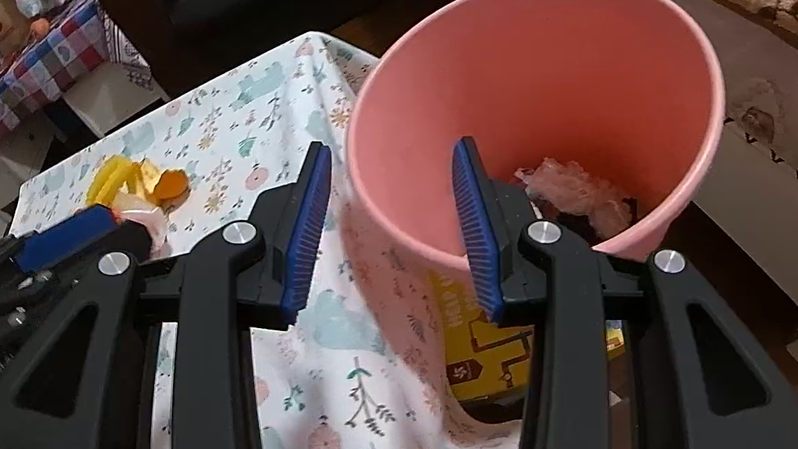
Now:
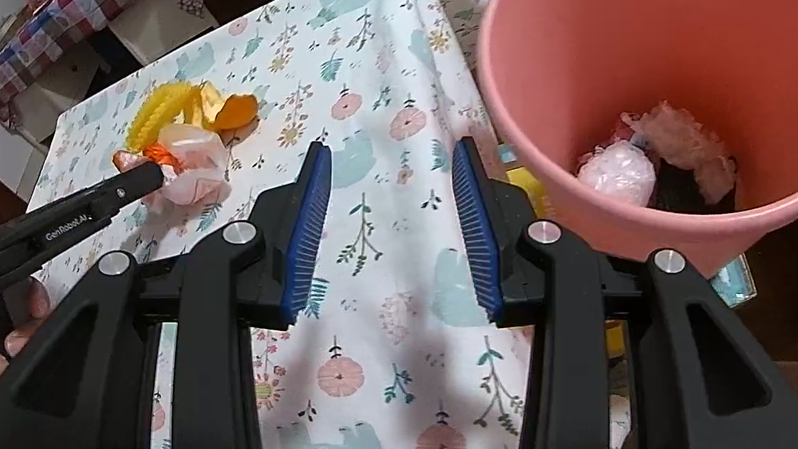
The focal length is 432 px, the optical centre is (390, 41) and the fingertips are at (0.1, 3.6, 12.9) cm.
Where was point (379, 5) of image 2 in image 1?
[285, 90]
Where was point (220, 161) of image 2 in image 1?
[160, 228]
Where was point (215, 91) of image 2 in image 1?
[153, 166]
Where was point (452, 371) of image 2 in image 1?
[330, 384]
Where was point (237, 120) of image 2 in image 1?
[172, 191]
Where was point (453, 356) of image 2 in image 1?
[330, 373]
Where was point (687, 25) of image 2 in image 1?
[562, 88]
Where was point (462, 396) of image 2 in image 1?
[337, 402]
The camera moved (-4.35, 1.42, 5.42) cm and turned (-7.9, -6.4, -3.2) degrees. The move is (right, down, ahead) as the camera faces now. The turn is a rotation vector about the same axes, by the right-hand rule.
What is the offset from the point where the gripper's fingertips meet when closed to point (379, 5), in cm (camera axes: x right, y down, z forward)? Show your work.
In image 1: (285, 90)
Lens distortion: too large to triangulate
Depth by eye ≈ 33.6 cm
Right of the camera = (x − centre x) × depth / focal length = (379 − 390) × 33.6 / 432 = -0.9 cm
Down from the camera = (y − centre y) × depth / focal length = (5 − 41) × 33.6 / 432 = -2.8 cm
From the fingertips = (right, down, depth) − fingertips = (-0.9, -2.8, 33.6) − (0.1, 3.6, 12.9) = (-1.0, -6.4, 20.7) cm
Between the fingers? no
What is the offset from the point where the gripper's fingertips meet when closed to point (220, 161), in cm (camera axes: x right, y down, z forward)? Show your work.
In image 1: (160, 228)
Lens distortion: too large to triangulate
Depth by eye ≈ 26.2 cm
Right of the camera ≈ -11.3 cm
Down from the camera ≈ 7.9 cm
From the fingertips = (right, down, depth) − fingertips = (-11.3, 7.9, 26.2) − (0.1, 3.6, 12.9) = (-11.4, 4.3, 13.3) cm
Between the fingers? no
